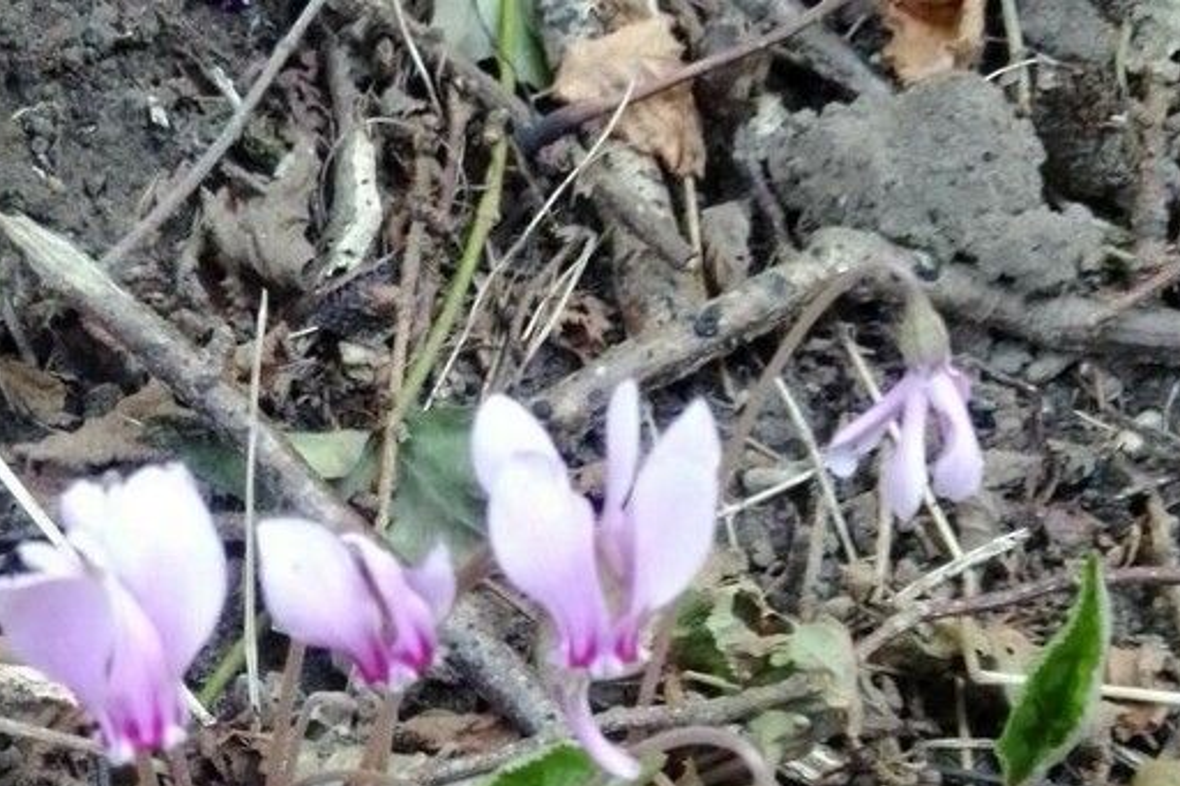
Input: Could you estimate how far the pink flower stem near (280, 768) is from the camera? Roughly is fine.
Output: 45 centimeters from the camera.
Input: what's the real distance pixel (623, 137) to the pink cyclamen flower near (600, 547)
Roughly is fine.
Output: They're about 24 centimeters apart.
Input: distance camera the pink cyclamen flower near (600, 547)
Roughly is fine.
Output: The pink cyclamen flower near (600, 547) sits about 39 centimeters away.
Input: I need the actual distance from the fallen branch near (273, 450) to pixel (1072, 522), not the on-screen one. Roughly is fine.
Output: I'd say 17 centimeters.
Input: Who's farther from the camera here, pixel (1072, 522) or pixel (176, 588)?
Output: Looks like pixel (1072, 522).
